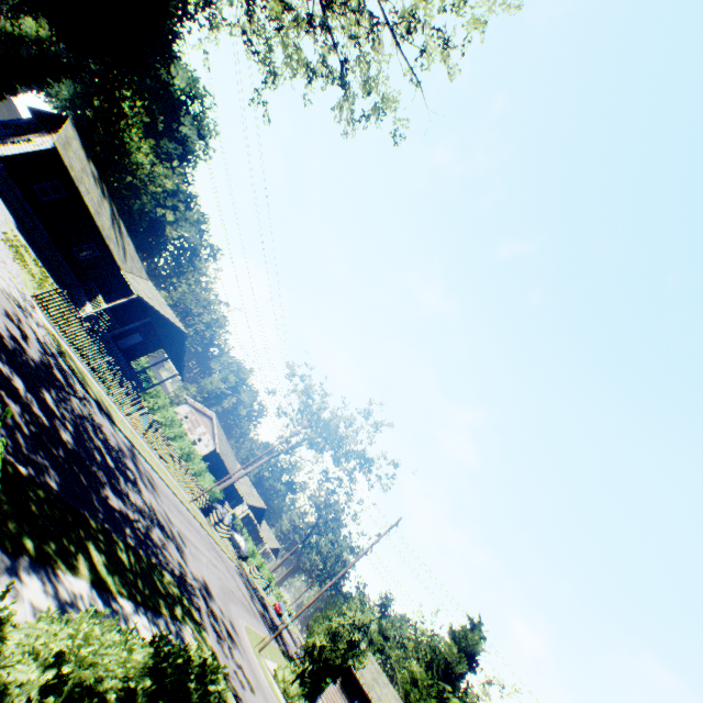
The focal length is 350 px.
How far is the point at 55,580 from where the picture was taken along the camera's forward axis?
19.1 ft

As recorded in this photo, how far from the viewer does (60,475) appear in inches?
337

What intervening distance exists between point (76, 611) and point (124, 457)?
11631mm

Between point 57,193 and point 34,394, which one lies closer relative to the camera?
point 34,394

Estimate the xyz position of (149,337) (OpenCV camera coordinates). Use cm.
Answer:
(-2154, -147, 3756)

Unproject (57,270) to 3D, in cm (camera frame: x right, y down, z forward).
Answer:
(-2631, -723, 3147)

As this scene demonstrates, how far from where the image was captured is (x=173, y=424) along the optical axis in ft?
131

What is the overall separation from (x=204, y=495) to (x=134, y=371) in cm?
1485

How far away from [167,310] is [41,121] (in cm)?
1783

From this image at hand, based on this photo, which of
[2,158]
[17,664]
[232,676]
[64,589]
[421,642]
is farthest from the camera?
[421,642]

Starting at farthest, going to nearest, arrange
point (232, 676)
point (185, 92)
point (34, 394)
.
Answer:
point (185, 92) → point (232, 676) → point (34, 394)

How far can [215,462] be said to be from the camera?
172ft

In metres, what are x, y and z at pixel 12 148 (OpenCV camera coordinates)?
(-23.51, -14.06, 24.39)

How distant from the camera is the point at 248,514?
76438mm

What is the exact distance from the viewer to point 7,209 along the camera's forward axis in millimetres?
23391

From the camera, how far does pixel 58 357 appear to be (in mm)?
14555

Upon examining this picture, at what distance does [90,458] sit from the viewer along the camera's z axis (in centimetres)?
1135

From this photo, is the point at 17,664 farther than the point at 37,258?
No

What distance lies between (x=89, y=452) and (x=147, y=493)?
5861 millimetres

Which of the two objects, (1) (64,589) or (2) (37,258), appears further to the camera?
(2) (37,258)

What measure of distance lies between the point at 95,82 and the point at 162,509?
3590 inches

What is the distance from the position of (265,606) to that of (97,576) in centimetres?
4652

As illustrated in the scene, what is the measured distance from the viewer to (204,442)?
51.0 metres
